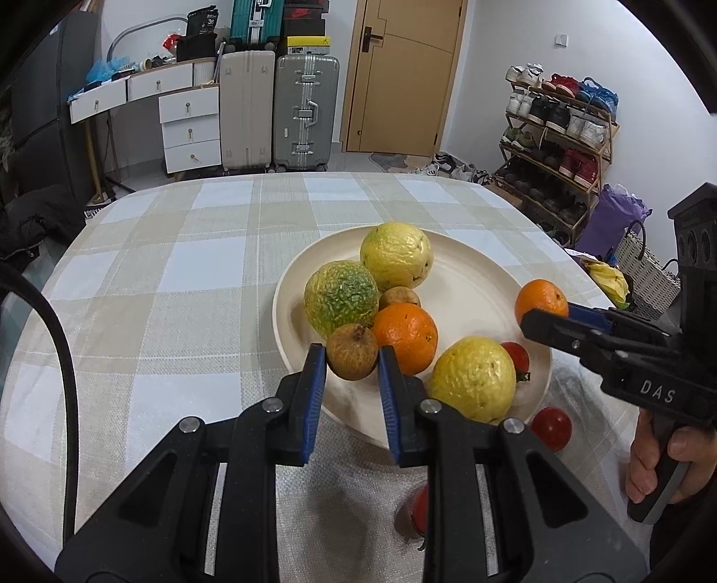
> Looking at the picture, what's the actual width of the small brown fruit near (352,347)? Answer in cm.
2.2 cm.
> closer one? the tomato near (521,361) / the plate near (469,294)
The tomato.
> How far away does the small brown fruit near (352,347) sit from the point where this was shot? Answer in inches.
4.4 in.
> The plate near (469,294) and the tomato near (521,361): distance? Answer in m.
0.087 m.
